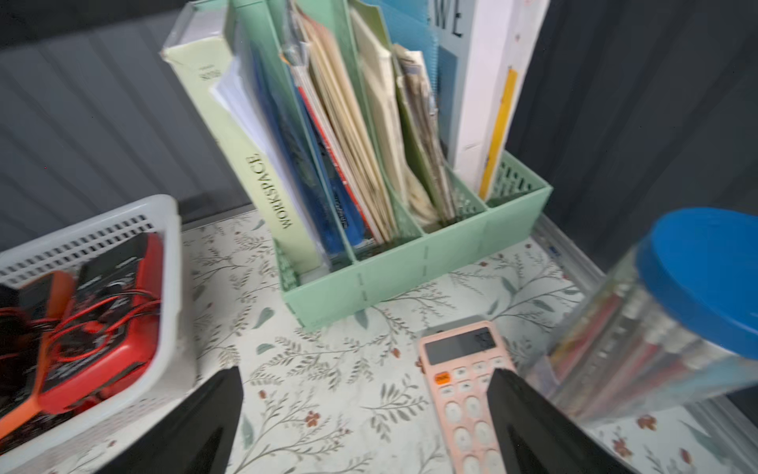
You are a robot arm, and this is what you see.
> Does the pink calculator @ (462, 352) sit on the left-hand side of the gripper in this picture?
no
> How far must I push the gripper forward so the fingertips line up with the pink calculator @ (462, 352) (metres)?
0.15 m
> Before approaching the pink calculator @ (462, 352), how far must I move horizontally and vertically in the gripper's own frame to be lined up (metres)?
right: 0.10 m, down: 0.15 m
